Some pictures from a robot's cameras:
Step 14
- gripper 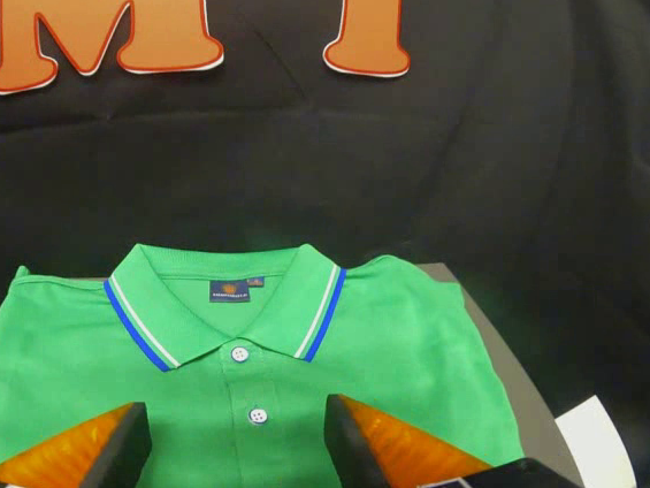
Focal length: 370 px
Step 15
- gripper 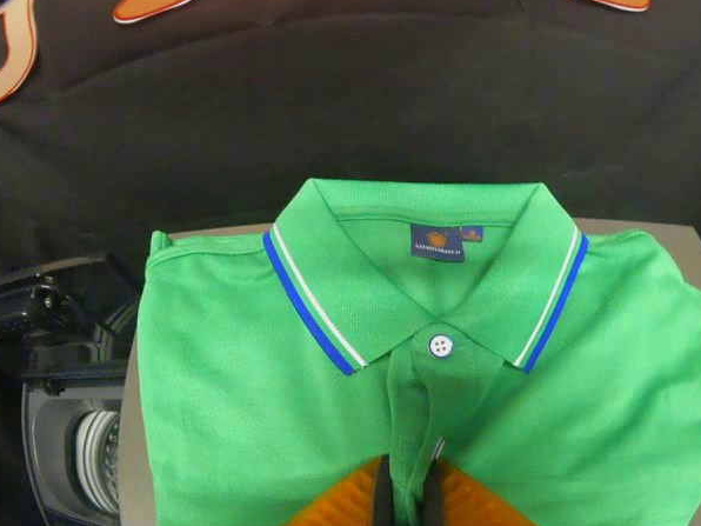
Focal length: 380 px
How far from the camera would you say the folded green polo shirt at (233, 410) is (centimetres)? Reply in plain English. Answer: The depth of the folded green polo shirt at (233, 410) is 13.3 centimeters.
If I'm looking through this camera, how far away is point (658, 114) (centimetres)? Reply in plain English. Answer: Point (658, 114) sits 41.6 centimeters from the camera.
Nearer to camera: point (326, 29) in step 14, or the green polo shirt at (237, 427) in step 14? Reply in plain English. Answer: Between point (326, 29) in step 14 and the green polo shirt at (237, 427) in step 14, the lens is nearest to the green polo shirt at (237, 427) in step 14.
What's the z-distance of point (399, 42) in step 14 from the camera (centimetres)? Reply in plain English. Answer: The camera is separated from point (399, 42) in step 14 by 50.8 centimeters.
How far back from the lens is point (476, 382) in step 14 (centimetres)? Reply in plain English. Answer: The z-distance from the camera to point (476, 382) in step 14 is 18.3 centimeters.
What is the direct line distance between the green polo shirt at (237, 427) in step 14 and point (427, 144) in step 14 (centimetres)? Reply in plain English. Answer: distance from the green polo shirt at (237, 427) in step 14 to point (427, 144) in step 14 is roughly 62.5 centimeters
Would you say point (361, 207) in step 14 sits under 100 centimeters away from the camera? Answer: Yes
